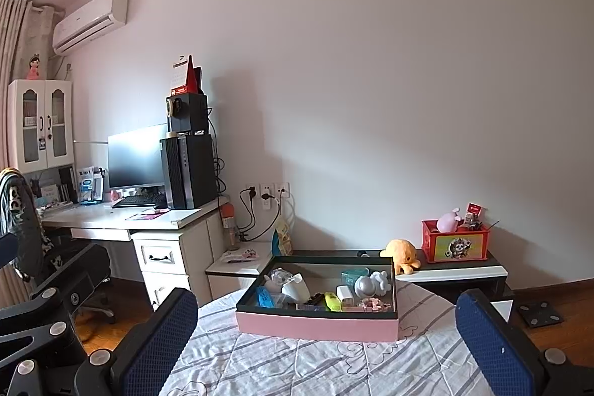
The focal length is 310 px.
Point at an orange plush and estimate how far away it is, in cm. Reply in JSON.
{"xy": [401, 251], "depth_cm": 136.1}
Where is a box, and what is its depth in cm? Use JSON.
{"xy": [320, 273], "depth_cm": 69.4}
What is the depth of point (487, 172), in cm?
150.7
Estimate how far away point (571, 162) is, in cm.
141.3
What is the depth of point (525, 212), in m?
1.514
